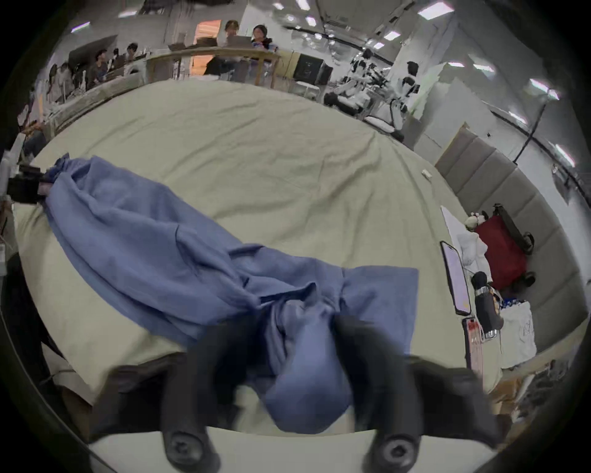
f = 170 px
Operator: need distance the spot at pixel (406, 123) to the spot at pixel (375, 188)
[1] 356.9 cm [2] 238.5 cm
Robot: 1
Operator: How far is the spot at pixel (396, 117) from where the picture was taken?
[1] 202.2 cm [2] 118.5 cm [3] 345.0 cm
Robot: 1
Operator: In this picture, how far from the camera is the spot at pixel (372, 101)?
[1] 261.9 cm [2] 138.2 cm
Robot: 1
